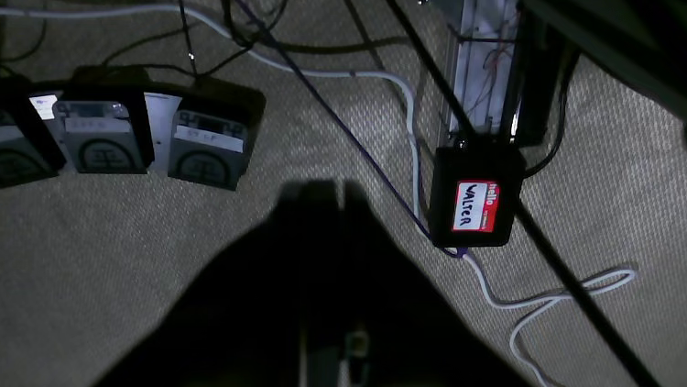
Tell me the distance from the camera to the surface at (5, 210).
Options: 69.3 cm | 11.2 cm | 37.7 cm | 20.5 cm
69.3 cm
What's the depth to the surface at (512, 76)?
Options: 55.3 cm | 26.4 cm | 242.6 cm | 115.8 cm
55.3 cm
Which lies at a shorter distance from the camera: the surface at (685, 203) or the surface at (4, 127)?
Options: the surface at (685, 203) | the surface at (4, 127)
the surface at (4, 127)
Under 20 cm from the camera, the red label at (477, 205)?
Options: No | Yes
No
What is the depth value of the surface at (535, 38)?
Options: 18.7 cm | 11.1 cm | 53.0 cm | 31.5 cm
53.0 cm
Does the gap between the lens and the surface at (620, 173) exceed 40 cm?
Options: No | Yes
Yes
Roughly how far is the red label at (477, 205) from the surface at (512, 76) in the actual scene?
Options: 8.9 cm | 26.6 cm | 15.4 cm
15.4 cm
